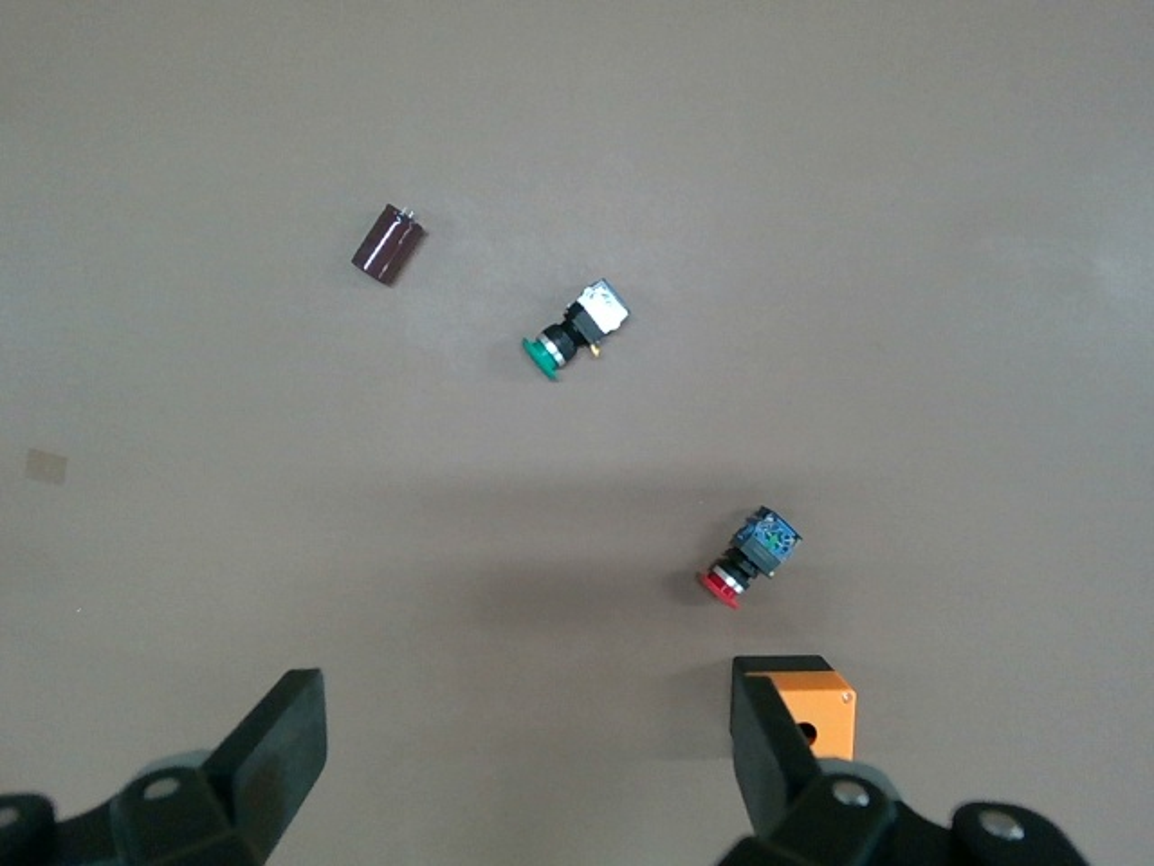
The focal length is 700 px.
### How wide is the dark purple cylinder from the gripper's point of view? Report lengths in inches.
roughly 1.2 in

### How long is the dark purple cylinder? Report lengths in inches.
roughly 2.2 in

